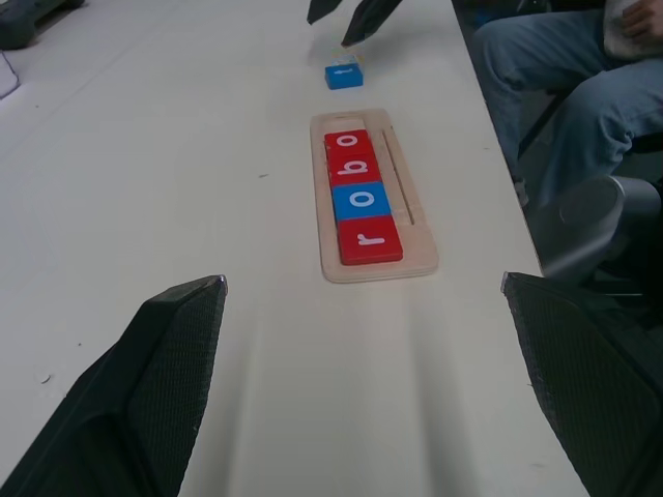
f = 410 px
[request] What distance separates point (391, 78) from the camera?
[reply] Estimated at 37.0 centimetres.
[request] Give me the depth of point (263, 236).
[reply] I'd estimate 23.7 centimetres.
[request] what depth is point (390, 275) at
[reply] Maybe 21.2 centimetres.
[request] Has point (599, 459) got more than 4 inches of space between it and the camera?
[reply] no
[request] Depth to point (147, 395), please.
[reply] It's about 6.3 centimetres away.
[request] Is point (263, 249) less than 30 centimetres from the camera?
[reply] yes
